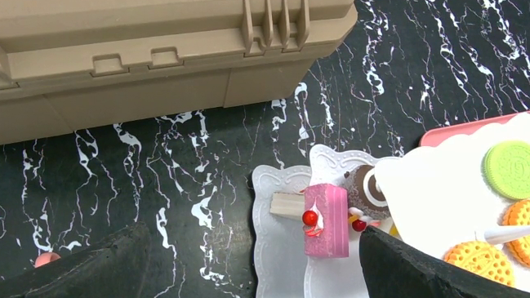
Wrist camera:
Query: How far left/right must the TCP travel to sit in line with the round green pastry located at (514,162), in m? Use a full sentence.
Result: For the fingers to line up with the round green pastry located at (514,162), the hand should shift 0.185 m right.
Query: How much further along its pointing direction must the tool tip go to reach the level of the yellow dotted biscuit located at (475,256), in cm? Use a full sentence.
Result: The remaining forward travel before the fingers are even with the yellow dotted biscuit located at (475,256) is 2.8 cm.
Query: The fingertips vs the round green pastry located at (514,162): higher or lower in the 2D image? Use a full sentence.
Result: The fingertips are lower in the 2D image.
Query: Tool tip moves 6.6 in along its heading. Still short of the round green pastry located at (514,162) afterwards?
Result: no
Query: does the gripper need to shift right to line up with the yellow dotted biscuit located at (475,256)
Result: yes
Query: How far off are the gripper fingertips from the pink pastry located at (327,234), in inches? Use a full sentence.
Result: The distance from the fingertips to the pink pastry located at (327,234) is 6.9 in.
